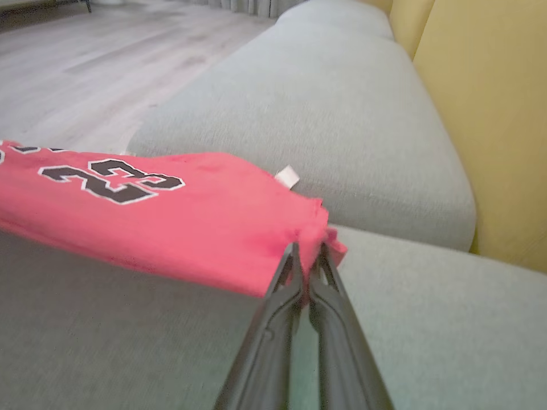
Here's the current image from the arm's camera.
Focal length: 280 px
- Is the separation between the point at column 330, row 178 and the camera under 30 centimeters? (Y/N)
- N.
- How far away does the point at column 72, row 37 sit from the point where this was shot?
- 186.5 centimeters.
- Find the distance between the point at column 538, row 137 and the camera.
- 34.4 centimeters.
